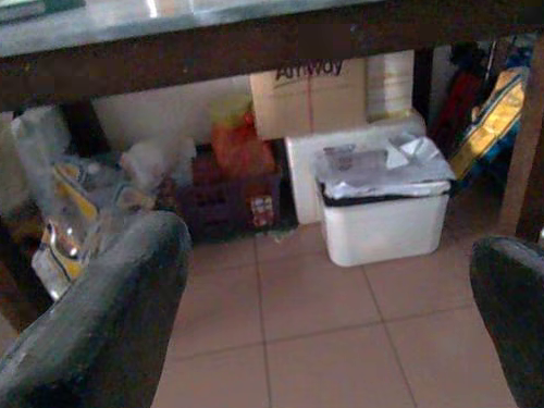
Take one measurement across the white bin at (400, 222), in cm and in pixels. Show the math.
True size: about 28.9 cm
Edges: (322, 232), (444, 217)
Apparent size = sqrt((444 - 322)^2 + (232 - 217)^2) = 123 px
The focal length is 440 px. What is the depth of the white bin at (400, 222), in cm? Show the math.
Distance from the camera = focal length * true size / apparent size = 440 * 28.9 / 123 = 103.4 cm
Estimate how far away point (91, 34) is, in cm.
53.3
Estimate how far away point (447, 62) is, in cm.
125.6
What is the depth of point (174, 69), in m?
0.58
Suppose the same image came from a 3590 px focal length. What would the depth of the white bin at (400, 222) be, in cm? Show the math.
Distance from the camera = focal length * true size / apparent size = 3590 * 28.9 / 123 = 843.5 cm
